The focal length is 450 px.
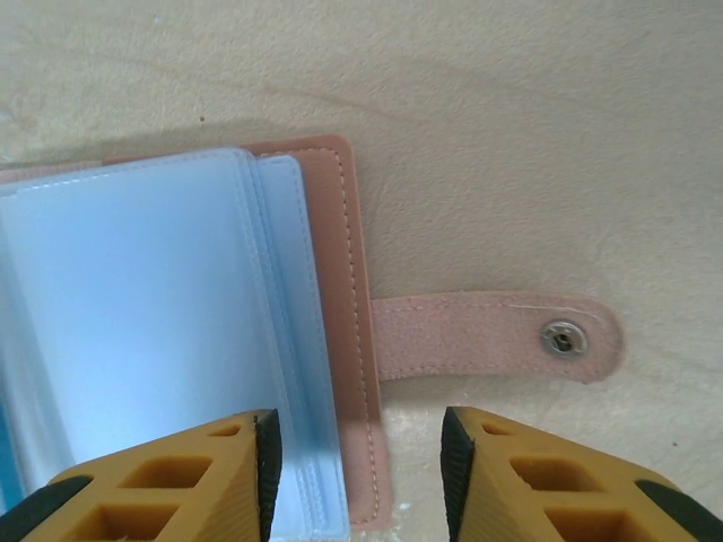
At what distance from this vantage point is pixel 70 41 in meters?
0.103

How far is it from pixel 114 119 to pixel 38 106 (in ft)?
0.058

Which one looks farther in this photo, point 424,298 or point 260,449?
point 424,298

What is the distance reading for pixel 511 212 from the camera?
112 mm

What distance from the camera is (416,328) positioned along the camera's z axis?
0.378ft

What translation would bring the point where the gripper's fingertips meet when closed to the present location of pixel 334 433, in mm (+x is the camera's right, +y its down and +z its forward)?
(-7, 9, 21)

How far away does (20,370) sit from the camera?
0.354 feet

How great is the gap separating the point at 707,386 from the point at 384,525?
9.7 centimetres

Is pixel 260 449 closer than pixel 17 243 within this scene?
Yes

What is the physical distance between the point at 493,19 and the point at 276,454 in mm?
109

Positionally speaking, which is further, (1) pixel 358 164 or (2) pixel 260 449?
(1) pixel 358 164

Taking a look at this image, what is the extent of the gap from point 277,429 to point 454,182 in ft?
0.231

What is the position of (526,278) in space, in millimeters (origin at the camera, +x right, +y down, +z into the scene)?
(43, 3, 115)

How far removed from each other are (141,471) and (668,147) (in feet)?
0.437

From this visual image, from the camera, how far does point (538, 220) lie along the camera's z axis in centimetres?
11.2

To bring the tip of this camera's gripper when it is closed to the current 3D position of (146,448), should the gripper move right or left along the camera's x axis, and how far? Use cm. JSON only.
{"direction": "left", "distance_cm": 3.6}

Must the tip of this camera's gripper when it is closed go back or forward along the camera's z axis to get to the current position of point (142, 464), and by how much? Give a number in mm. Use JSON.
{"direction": "back", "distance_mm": 26}

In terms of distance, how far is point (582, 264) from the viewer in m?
0.114

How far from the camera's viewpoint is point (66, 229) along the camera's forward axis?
0.101 metres

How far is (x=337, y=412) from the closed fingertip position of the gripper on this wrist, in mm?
25

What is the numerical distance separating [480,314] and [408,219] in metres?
0.031

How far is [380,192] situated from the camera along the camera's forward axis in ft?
0.361

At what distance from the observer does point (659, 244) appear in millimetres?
114

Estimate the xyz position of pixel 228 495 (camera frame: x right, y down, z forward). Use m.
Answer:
(-0.019, 0.032, 0.063)

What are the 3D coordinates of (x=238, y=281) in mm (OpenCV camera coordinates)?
(-28, 3, 104)
